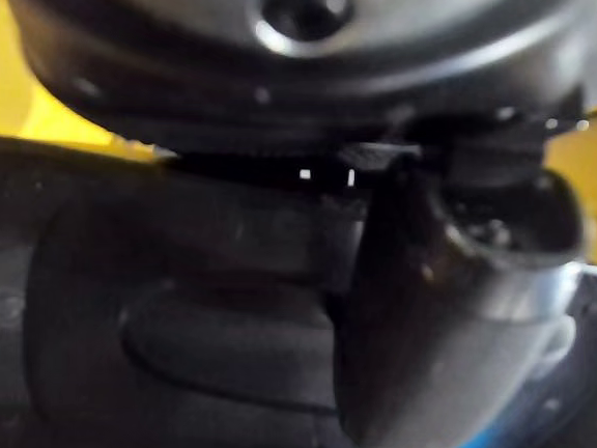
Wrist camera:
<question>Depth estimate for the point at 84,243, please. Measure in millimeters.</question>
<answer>96</answer>
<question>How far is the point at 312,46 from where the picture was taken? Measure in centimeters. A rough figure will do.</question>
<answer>4</answer>
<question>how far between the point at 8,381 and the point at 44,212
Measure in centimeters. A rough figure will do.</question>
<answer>5</answer>
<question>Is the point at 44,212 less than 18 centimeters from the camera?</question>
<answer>yep</answer>
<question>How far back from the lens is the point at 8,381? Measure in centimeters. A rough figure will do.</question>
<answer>9</answer>
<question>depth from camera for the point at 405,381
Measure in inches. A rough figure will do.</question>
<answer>2</answer>
